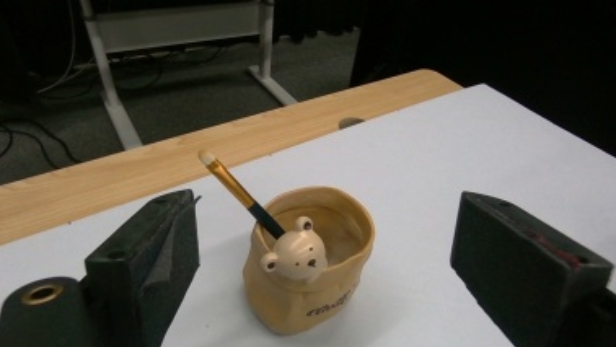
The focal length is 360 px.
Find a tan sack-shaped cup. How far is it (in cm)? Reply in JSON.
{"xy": [295, 300], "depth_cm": 21.7}
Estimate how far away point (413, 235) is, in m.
0.328
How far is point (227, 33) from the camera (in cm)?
157.6
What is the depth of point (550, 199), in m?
0.378
